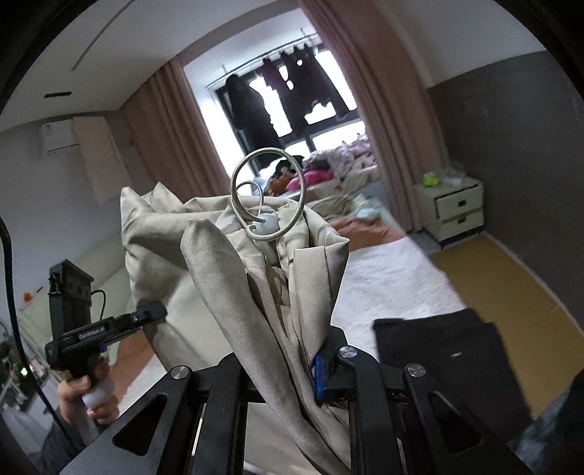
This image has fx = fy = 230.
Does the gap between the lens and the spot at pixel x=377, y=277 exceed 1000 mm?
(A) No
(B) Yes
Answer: A
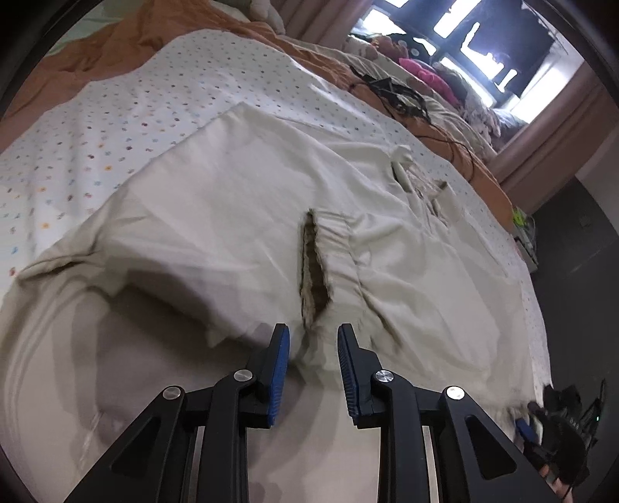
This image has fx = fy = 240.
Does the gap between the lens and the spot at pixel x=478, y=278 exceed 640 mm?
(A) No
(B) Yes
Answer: A
